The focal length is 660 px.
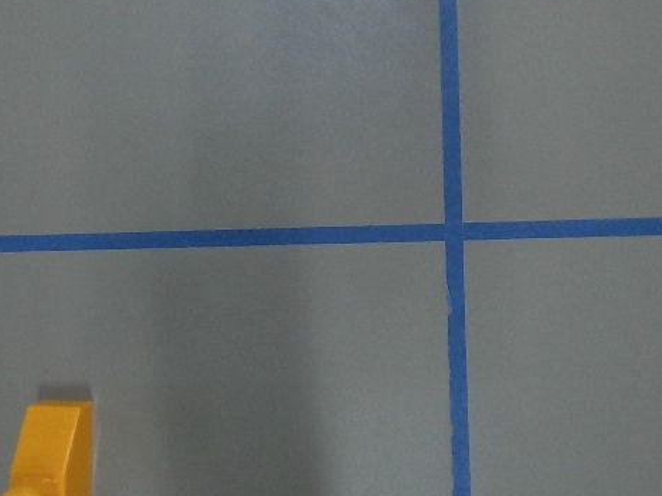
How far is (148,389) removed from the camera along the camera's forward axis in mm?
378

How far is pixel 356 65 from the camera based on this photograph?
38.2cm

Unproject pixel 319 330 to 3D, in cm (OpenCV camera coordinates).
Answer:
(-0.7, 4.8, 37.7)

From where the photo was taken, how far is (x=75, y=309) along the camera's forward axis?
1.250ft

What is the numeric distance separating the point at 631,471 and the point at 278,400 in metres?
0.198

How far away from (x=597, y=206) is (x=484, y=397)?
124 millimetres

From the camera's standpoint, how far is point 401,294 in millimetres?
376

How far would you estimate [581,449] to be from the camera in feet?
1.216

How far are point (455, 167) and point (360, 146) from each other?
0.181ft

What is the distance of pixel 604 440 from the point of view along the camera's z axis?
14.58 inches

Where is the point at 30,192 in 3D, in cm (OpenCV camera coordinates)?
(-18.1, -3.4, 38.4)

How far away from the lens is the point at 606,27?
0.378 meters

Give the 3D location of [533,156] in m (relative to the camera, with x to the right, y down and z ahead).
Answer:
(0.114, -0.051, 0.377)

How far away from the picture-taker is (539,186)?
1.235 feet

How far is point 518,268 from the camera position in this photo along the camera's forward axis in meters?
0.375

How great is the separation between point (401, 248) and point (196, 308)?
0.407 ft

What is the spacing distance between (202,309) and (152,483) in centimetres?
10.6

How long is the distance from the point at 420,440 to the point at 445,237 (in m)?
0.115
